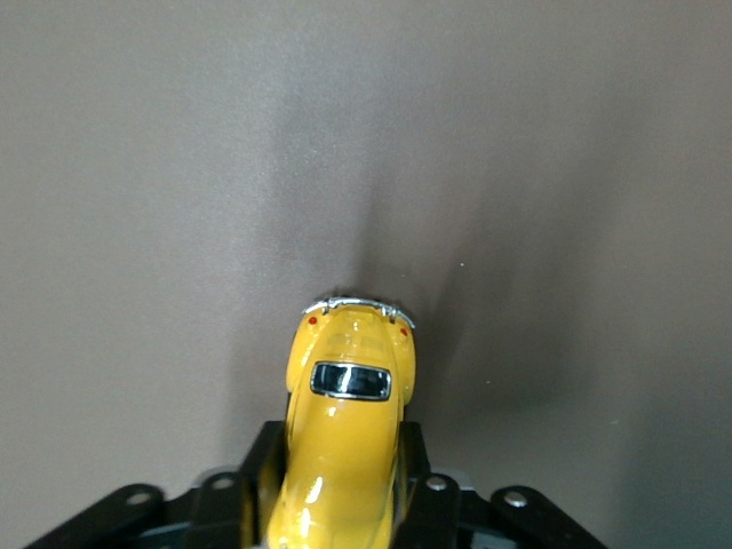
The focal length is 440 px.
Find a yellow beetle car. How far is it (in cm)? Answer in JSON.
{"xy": [351, 365], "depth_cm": 14.5}
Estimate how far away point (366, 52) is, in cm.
15.9
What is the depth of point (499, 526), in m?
0.106
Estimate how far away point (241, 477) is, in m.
0.120
